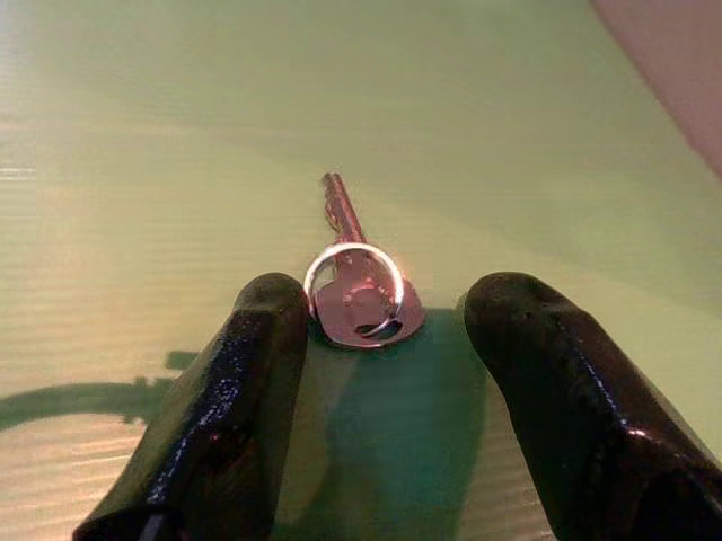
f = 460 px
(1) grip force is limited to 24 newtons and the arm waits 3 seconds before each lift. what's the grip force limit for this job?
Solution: 24 newtons
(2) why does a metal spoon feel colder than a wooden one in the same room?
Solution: metal conducts heat away from your hand faster than wood does.
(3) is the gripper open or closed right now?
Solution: it's open
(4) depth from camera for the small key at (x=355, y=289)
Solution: ~11.3 cm
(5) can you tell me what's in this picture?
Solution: a small key with a metal ring through it is lying on a pale green surface, with two dark gripper fingers in front of it.
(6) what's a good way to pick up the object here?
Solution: grip it gently by its wide flat head, since it's thin and could slip.
